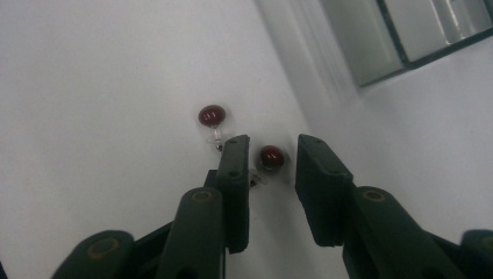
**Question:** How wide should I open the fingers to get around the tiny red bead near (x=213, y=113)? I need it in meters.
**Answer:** 0.01

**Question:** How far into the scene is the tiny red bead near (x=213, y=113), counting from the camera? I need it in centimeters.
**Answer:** 10

